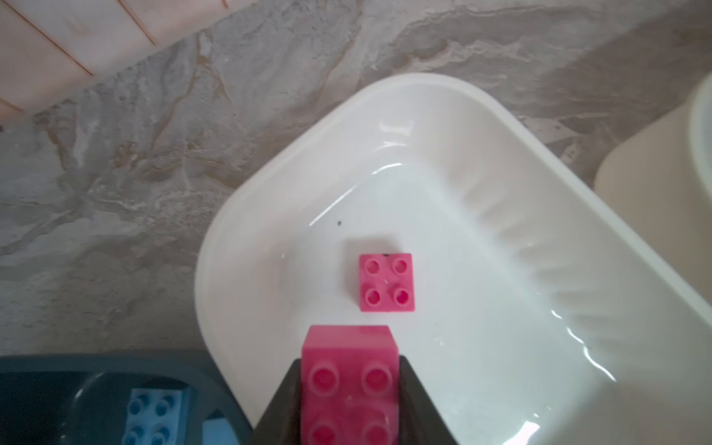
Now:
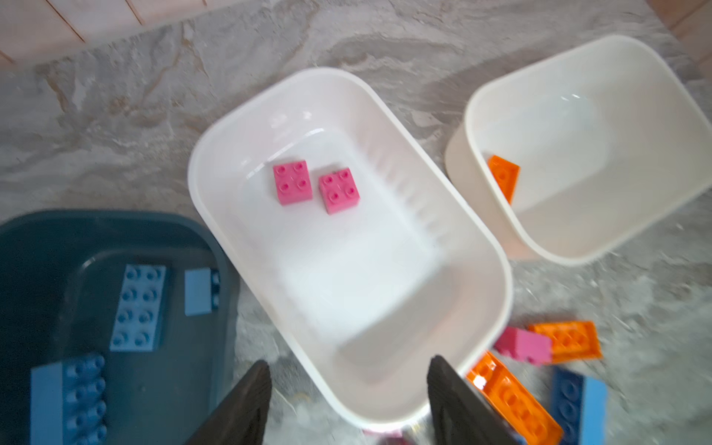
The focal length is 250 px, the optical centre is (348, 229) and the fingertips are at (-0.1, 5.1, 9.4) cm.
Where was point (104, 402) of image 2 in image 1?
out of view
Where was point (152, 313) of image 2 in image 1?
out of view
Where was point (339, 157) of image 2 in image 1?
[416, 204]
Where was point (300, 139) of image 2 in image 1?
[361, 182]
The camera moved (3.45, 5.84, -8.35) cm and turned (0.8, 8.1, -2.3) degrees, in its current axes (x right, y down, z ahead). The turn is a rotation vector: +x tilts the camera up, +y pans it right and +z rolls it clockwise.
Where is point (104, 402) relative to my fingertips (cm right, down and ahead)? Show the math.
Match in image 1: out of view, so can't triangulate
Depth ≈ 19.5 cm
Right of the camera ≈ -19.1 cm
Down from the camera ≈ 12.7 cm
Offset = (right, down, depth) - fingertips = (-19.1, 12.7, 19.5) - (-0.1, 5.1, 9.4) = (-19.0, 7.6, 10.1) cm
Would closing now pinch that exact spot? no
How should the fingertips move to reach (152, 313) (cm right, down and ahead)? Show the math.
Match in image 1: out of view, so can't triangulate
Depth ≈ 20.6 cm
Right of the camera ≈ -16.2 cm
Down from the camera ≈ 6.5 cm
Offset = (right, down, depth) - fingertips = (-16.2, 6.5, 20.6) - (-0.1, 5.1, 9.4) = (-16.1, 1.4, 11.2) cm
Would closing now pinch that exact spot? no
